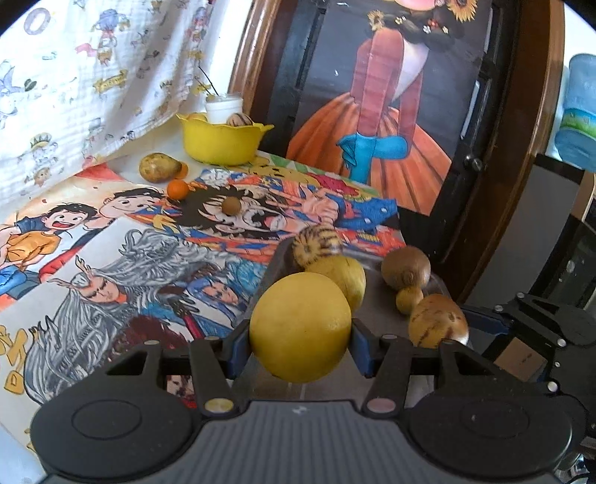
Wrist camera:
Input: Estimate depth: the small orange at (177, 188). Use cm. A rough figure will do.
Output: 36
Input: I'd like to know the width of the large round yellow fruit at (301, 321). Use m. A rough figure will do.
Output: 0.05
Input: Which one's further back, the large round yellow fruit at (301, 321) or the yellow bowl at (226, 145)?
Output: yellow bowl
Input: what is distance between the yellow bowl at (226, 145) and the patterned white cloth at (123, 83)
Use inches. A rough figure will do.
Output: 10
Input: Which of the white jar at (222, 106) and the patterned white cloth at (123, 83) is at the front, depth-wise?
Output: patterned white cloth
